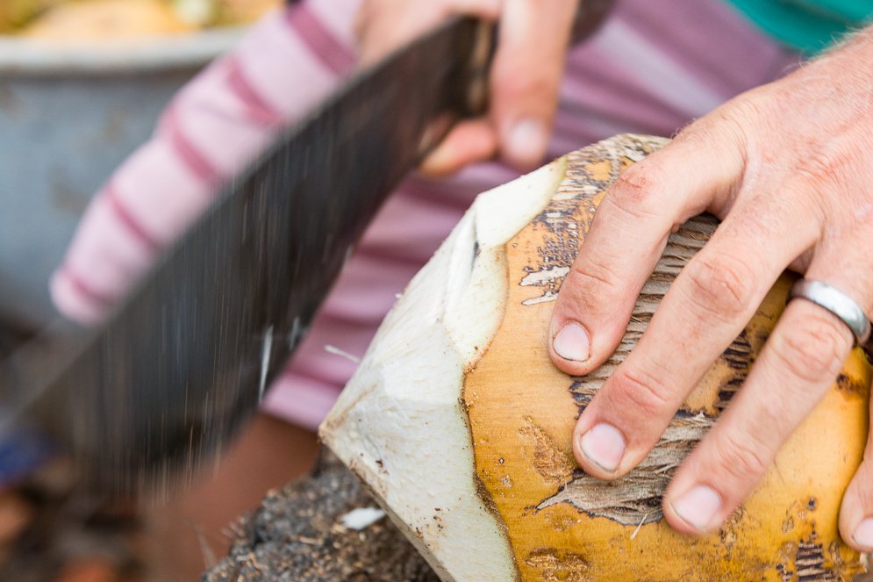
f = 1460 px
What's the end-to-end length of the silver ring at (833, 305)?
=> 2.5 cm
